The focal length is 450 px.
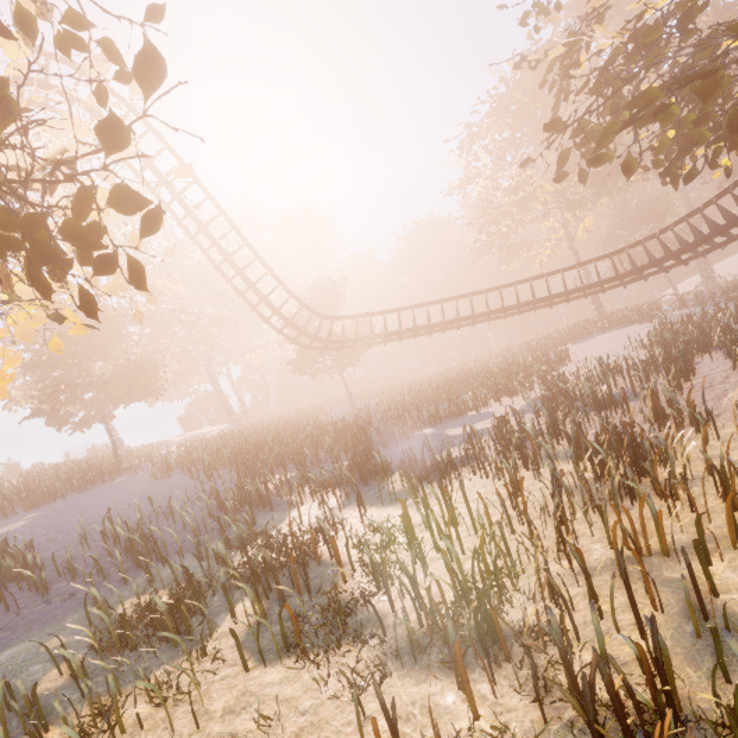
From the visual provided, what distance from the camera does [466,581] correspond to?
7.33m

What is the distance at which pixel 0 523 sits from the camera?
78.0ft

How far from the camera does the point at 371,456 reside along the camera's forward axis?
18082 millimetres

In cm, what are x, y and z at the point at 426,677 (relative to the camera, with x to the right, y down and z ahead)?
(78, 417, 589)

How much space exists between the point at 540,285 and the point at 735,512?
6621 cm

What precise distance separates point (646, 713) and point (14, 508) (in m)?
31.1

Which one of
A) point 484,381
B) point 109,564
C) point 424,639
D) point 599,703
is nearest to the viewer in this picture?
point 599,703

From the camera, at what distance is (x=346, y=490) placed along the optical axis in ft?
44.4

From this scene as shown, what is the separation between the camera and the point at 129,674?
7.93m

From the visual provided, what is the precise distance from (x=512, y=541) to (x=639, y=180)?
43.5 metres

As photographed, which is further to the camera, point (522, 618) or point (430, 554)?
point (430, 554)

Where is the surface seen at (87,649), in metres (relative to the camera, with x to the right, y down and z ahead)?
(-5.72, 5.72, 9.09)

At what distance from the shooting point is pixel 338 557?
8810 millimetres

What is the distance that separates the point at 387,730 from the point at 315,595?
12.5 ft

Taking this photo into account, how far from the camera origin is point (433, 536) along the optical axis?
901cm

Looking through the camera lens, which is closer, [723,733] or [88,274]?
[723,733]

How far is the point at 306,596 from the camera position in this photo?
8.91 m

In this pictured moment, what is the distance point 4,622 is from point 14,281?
8.94m

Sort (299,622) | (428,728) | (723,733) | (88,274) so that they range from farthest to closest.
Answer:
(299,622) → (88,274) → (428,728) → (723,733)

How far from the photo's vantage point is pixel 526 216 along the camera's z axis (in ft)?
161

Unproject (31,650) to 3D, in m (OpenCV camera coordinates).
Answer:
(-7.20, 6.03, 9.58)

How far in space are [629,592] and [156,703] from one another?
7.11 metres

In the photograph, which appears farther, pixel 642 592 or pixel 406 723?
pixel 642 592
